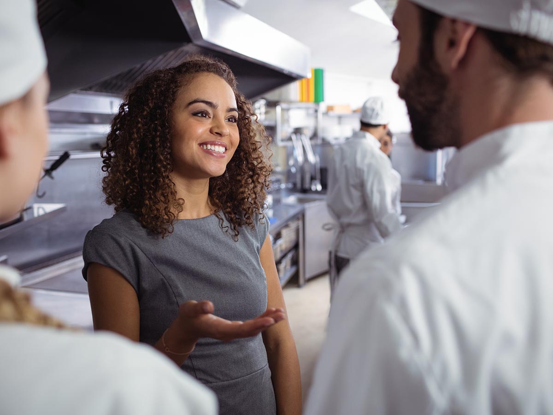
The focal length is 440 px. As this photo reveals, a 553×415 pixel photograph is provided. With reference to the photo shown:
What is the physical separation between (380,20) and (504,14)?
4.58 meters

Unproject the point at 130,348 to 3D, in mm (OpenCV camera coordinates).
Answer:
(-130, 125, 393)

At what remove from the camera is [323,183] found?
578cm

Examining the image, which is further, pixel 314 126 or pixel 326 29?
pixel 314 126

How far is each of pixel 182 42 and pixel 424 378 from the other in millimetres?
1588

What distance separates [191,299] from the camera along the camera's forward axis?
1.13 meters

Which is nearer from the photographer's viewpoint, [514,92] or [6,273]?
[6,273]

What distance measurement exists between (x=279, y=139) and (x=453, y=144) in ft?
15.0

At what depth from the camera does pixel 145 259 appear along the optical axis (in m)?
1.11

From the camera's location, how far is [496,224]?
0.52 m

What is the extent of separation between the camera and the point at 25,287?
2.11 metres

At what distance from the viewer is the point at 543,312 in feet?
1.62

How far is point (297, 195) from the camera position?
17.1ft

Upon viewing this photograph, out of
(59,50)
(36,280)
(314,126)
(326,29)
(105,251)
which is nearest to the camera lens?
(105,251)

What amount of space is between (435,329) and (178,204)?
885 millimetres

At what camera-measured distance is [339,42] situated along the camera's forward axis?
5.46 meters

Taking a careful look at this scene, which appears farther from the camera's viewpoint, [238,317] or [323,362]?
[238,317]

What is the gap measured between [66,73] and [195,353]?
4.35 ft

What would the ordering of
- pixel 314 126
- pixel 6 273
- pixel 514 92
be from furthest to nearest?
pixel 314 126 → pixel 514 92 → pixel 6 273

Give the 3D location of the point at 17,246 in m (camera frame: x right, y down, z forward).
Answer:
(-1.40, 0.21, 2.38)

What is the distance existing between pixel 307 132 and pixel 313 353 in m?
3.24

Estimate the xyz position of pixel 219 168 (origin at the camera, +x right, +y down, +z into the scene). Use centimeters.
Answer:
(-16, -11, 128)

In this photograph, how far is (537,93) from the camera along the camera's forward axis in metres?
0.59
